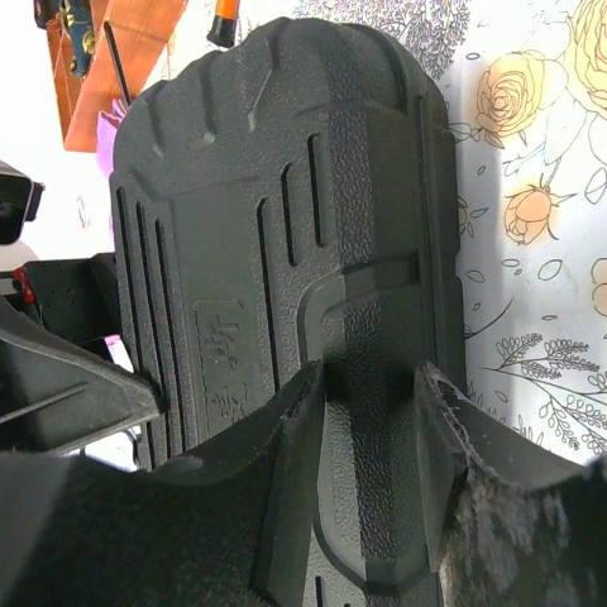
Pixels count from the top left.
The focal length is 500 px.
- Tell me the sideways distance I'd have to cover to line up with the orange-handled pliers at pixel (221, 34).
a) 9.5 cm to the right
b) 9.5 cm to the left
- b
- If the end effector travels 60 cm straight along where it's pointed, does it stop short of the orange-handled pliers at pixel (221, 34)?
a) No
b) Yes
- a
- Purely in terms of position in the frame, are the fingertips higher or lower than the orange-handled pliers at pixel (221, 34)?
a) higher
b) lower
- b
